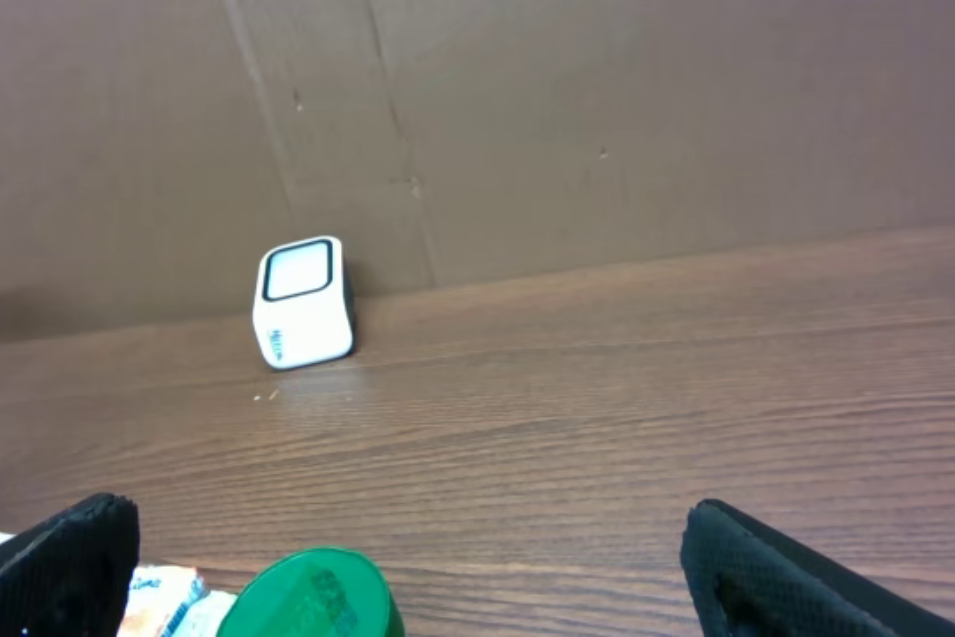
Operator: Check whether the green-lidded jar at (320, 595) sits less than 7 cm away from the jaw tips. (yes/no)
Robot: no
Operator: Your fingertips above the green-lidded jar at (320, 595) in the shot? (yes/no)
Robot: yes
